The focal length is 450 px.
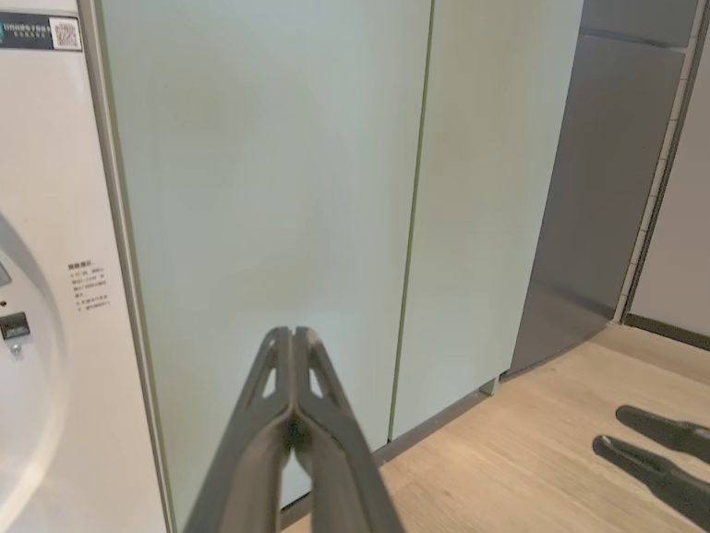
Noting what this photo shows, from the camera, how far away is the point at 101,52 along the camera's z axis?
33.1cm

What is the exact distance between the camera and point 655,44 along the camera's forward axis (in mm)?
1140

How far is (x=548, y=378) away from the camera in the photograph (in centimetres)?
126.6

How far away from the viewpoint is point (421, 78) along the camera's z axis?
611mm

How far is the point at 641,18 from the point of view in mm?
1030

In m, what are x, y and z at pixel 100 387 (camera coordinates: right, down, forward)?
(-0.246, 0.118, 0.407)

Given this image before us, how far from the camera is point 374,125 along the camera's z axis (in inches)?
22.53

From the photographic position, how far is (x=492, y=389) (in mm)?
1160

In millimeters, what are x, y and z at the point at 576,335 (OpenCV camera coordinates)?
(638, 204, 1395)

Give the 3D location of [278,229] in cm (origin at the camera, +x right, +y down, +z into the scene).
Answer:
(-8.7, -4.1, 50.9)

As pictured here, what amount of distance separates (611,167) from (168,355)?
1.130 metres

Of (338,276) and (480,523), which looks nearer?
(338,276)

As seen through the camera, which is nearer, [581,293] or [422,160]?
[422,160]

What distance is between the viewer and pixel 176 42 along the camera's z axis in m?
0.371

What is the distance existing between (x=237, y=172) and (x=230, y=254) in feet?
0.285

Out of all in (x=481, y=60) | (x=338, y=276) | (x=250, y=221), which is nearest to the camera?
(x=250, y=221)

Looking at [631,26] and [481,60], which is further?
[631,26]

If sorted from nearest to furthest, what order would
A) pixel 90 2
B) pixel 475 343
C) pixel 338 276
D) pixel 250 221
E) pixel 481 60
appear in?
pixel 90 2 → pixel 250 221 → pixel 338 276 → pixel 481 60 → pixel 475 343

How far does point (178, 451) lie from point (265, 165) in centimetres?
34.1

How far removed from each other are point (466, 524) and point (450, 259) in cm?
45.9

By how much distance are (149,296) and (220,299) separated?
0.266 feet

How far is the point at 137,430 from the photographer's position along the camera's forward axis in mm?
450

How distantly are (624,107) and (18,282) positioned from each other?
4.081 ft
